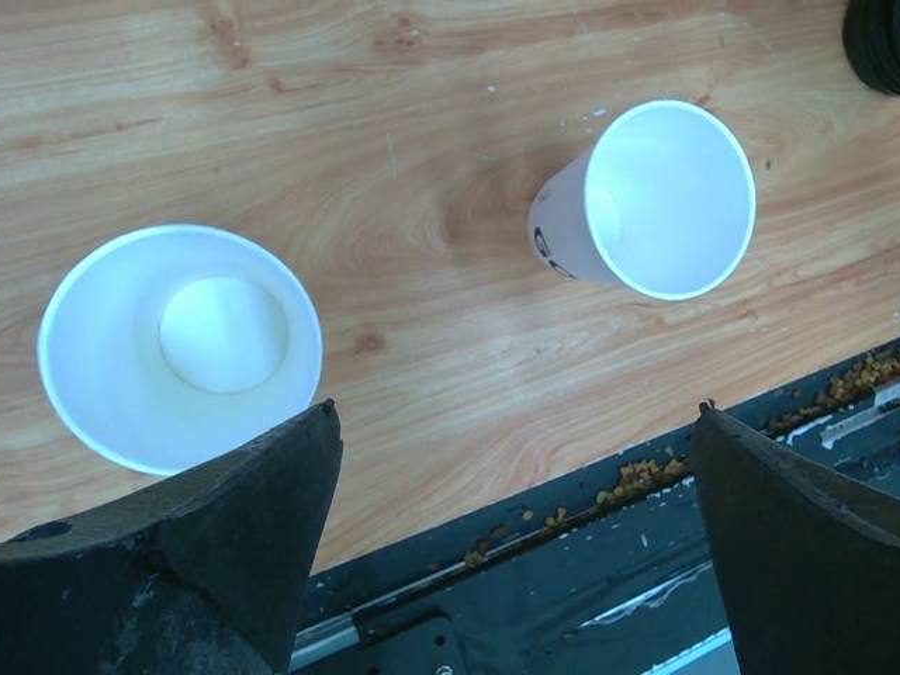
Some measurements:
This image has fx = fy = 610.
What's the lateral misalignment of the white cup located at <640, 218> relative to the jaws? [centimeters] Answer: Right 7.1 cm.
